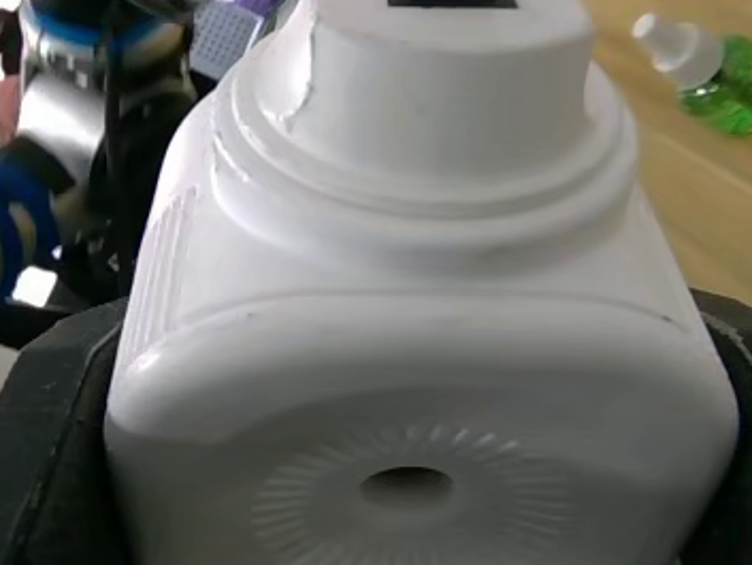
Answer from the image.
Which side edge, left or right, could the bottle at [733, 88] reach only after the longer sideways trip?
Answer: left
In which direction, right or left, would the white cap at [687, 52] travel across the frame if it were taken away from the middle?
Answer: right
